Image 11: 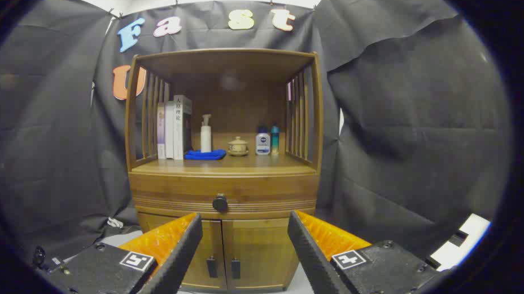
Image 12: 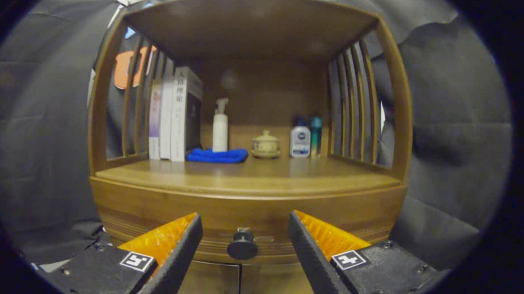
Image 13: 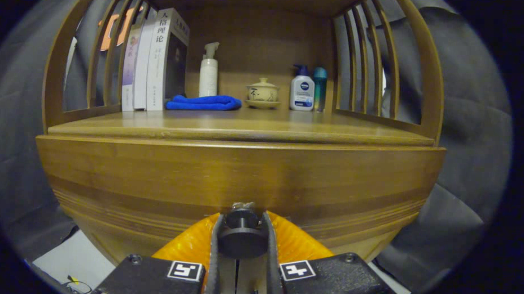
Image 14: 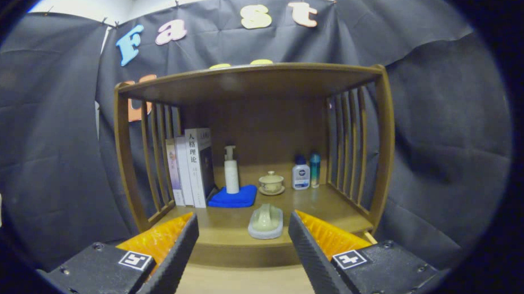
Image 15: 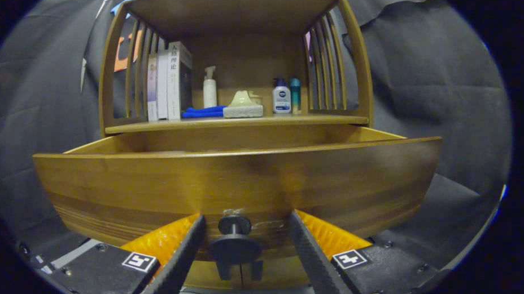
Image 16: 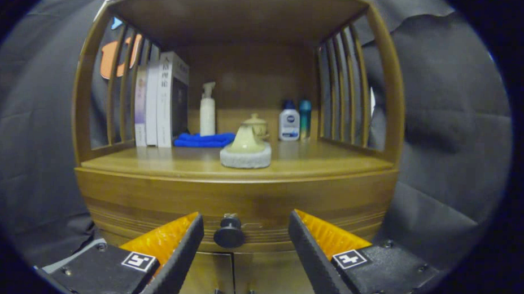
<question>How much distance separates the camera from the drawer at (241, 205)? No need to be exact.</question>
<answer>22 cm</answer>
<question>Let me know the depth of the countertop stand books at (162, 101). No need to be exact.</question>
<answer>37 cm</answer>
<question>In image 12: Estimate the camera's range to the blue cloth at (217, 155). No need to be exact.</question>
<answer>43 cm</answer>
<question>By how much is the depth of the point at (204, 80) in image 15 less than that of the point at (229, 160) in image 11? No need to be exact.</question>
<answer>11 cm</answer>
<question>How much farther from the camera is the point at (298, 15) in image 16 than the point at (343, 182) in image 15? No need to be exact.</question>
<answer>17 cm</answer>
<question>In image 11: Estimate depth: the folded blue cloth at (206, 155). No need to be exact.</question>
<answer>65 cm</answer>
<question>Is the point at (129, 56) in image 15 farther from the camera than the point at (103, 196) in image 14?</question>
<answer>no</answer>
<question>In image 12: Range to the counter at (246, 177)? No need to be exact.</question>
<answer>30 cm</answer>
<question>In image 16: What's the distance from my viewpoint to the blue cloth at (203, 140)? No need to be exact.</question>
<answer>41 cm</answer>
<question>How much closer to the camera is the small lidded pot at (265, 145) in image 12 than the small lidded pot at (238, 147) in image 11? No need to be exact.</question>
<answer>23 cm</answer>
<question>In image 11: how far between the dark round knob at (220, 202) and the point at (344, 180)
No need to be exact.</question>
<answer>86 cm</answer>
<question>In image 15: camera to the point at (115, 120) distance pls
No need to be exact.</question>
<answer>30 cm</answer>
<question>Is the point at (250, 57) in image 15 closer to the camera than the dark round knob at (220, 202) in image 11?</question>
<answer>no</answer>
